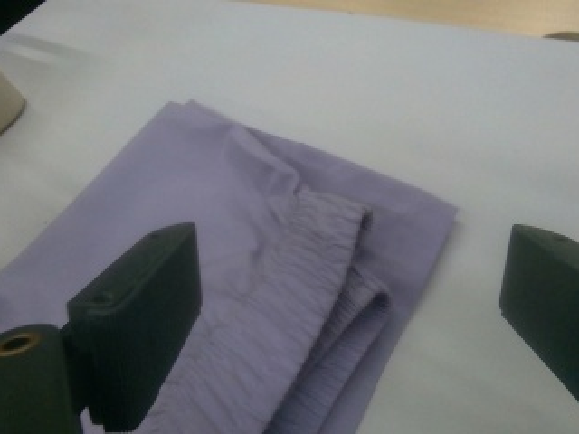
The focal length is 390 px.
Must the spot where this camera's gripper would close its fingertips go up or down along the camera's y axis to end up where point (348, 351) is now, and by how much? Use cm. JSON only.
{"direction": "down", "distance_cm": 4.7}

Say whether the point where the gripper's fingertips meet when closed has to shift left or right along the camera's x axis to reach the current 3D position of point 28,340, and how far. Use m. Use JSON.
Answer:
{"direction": "left", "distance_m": 0.057}

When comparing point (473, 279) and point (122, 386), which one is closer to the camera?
point (122, 386)

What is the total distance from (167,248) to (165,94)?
0.850 feet

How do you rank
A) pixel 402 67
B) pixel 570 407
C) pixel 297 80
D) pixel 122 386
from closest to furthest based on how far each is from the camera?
pixel 122 386
pixel 570 407
pixel 402 67
pixel 297 80

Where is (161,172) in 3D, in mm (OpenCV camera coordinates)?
(-79, -28, 250)

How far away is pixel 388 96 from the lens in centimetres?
24.4

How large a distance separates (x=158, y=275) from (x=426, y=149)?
17.7cm

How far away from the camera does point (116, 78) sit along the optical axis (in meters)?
0.347

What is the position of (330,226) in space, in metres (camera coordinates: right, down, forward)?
(0.017, 0.004, 0.160)

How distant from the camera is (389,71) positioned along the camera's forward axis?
0.839 feet

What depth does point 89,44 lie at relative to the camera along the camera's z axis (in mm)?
396

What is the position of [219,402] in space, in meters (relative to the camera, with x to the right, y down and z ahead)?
(-0.023, 0.062, 0.132)

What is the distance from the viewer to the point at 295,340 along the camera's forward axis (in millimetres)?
141

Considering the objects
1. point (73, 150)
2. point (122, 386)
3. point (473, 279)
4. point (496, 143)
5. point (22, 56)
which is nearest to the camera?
point (122, 386)

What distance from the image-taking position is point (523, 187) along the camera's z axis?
18.5cm

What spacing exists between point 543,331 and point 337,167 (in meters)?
0.141

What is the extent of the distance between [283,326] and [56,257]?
15.7 centimetres

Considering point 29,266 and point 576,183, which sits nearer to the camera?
point 576,183

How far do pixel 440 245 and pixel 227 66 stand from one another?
0.222 meters

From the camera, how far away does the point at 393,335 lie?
0.165 m

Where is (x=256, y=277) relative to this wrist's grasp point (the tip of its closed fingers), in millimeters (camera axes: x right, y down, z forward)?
(-30, 19, 58)

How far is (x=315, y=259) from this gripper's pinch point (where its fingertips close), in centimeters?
4.8

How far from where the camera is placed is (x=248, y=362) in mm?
140

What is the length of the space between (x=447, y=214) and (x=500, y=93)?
0.095 m

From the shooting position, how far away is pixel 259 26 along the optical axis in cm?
33.1

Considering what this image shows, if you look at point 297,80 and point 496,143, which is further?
point 297,80
